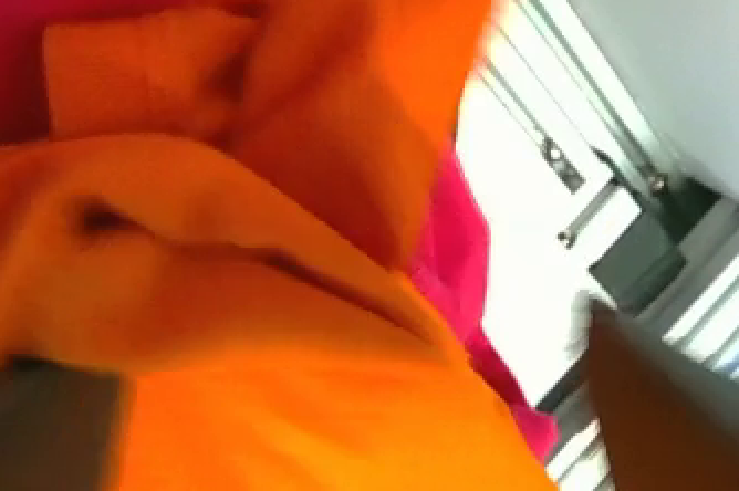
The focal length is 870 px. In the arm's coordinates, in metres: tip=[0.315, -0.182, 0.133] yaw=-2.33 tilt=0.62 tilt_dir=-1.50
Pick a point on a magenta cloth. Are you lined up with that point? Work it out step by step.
Magenta cloth: pixel (452, 255)
Where the gripper would land, going straight down: (351, 317)
Offset right in the picture ≈ 0.047 m
Offset up in the picture ≈ -0.019 m, ignoring height (the point only appears above the landing spot because of the viewpoint)
Picture right, in the arm's axes = (cos(yaw), sin(yaw)) = (cos(-2.33), sin(-2.33)) = (-0.688, -0.725)
Picture up, in the arm's axes = (-sin(yaw), cos(yaw)) = (0.725, -0.688)
Move = offset right × picture right + offset up × picture up = 0.047 × (-0.688, -0.725) + (-0.019) × (0.725, -0.688) = (-0.046, -0.021) m
New position = tip + move = (0.315, -0.182) + (-0.046, -0.021) = (0.269, -0.203) m
Length of the move = √((-0.046)² + (-0.021)²) = 0.051 m
Lined up (within 0.02 m)? 0.051 ≥ 0.02, so no
